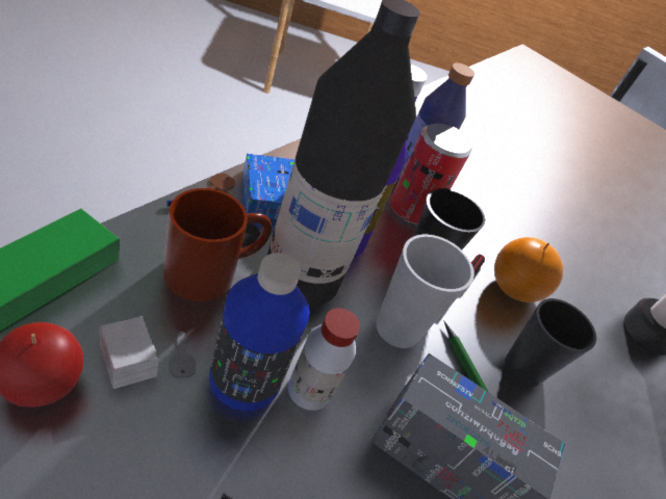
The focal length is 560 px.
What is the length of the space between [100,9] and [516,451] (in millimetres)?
2694

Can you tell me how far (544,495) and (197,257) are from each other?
1.159 ft

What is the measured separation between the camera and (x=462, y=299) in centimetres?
67.3

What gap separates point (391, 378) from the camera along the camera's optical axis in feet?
1.856

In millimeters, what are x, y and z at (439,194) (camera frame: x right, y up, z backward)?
(127, 65, -663)

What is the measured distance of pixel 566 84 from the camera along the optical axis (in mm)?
1228

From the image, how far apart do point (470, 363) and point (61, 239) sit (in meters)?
0.429

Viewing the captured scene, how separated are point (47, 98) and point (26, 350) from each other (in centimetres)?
187.8

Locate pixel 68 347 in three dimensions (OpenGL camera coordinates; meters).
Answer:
(-0.206, -0.077, -0.436)

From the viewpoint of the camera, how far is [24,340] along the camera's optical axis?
423mm

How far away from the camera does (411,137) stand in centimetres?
74.7

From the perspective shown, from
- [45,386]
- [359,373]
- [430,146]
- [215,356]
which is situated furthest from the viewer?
[430,146]

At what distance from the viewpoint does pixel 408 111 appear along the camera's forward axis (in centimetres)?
45.0

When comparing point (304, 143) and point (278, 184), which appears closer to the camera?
point (304, 143)

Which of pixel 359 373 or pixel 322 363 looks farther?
pixel 359 373

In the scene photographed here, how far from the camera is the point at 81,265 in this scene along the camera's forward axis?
0.526 metres

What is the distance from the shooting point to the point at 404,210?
73.2cm
